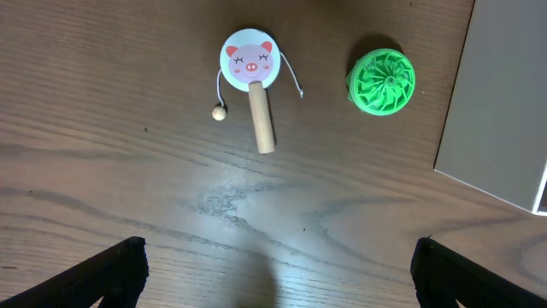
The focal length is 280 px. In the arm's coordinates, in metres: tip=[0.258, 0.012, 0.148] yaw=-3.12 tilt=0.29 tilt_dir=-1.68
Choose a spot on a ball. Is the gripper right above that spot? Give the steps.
Ball: pixel (220, 113)
Going straight down, the gripper lands at: (267, 161)
Offset right in the picture ≈ -0.041 m
Offset up in the picture ≈ 0.043 m
Picture right, in the arm's axes = (cos(yaw), sin(yaw)) = (cos(-3.12), sin(-3.12)) = (-1.000, -0.022)
Picture up, in the arm's axes = (-sin(yaw), cos(yaw)) = (0.022, -1.000)
Move = offset right × picture right + offset up × picture up = -0.041 × (-1.000, -0.022) + 0.043 × (0.022, -1.000) = (0.042, -0.042) m
Target = tip + move = (0.258, 0.012) + (0.042, -0.042) = (0.300, -0.030) m
Length of the move = √(0.042² + (-0.042)²) = 0.059 m
Lined up (within 0.02 m)? 0.059 ≥ 0.02, so no
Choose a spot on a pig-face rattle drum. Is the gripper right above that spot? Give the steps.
Pig-face rattle drum: pixel (250, 62)
Going straight down, the gripper lands at: (267, 161)
Offset right in the picture ≈ -0.015 m
Offset up in the picture ≈ 0.084 m
Picture right, in the arm's axes = (cos(yaw), sin(yaw)) = (cos(-3.12), sin(-3.12)) = (-1.000, -0.022)
Picture up, in the arm's axes = (-sin(yaw), cos(yaw)) = (0.022, -1.000)
Move = offset right × picture right + offset up × picture up = -0.015 × (-1.000, -0.022) + 0.084 × (0.022, -1.000) = (0.017, -0.084) m
Target = tip + move = (0.258, 0.012) + (0.017, -0.084) = (0.275, -0.072) m
Length of the move = √(0.017² + (-0.084)²) = 0.086 m
Lined up (within 0.02 m)? 0.086 ≥ 0.02, so no
